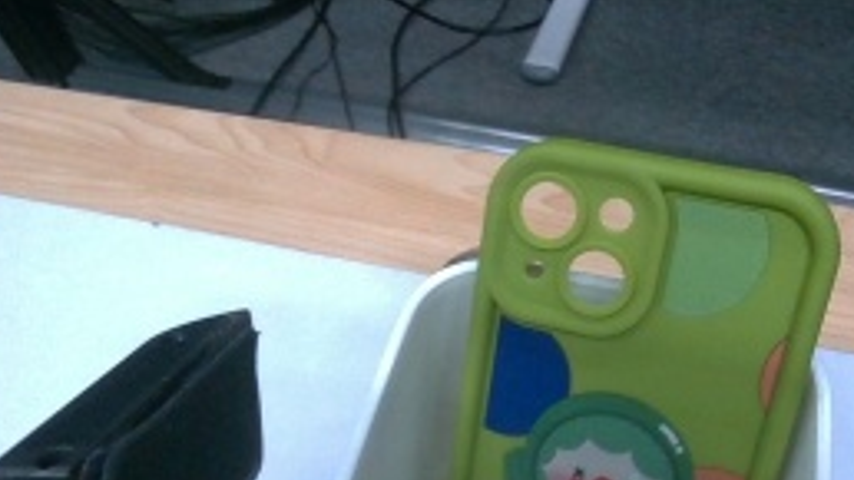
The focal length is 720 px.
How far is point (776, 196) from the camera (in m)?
0.147
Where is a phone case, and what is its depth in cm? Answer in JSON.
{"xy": [660, 256], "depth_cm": 15.5}
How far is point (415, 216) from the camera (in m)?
0.350
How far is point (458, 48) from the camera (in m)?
1.460
